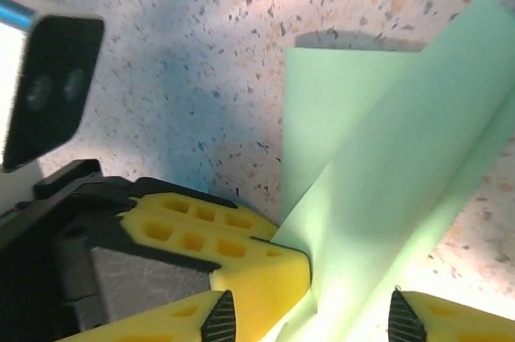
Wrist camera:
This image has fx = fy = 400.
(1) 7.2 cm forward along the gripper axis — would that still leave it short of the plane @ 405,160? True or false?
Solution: False
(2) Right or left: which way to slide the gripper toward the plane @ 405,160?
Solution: Right
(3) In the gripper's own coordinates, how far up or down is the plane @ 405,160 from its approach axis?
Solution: 2.5 cm up
